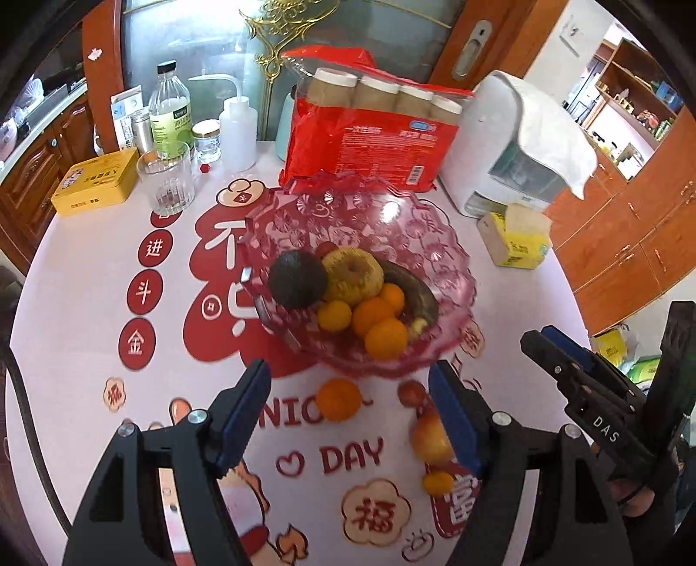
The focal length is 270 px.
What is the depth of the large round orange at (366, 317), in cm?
27.0
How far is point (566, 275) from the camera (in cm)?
144.1
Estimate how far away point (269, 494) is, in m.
0.205
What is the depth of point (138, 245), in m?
0.286
